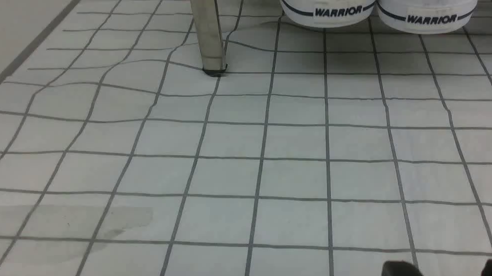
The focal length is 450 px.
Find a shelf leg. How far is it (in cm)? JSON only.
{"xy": [210, 40], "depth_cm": 38.8}
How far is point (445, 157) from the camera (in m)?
0.324
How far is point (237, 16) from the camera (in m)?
0.489
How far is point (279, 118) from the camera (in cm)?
36.2
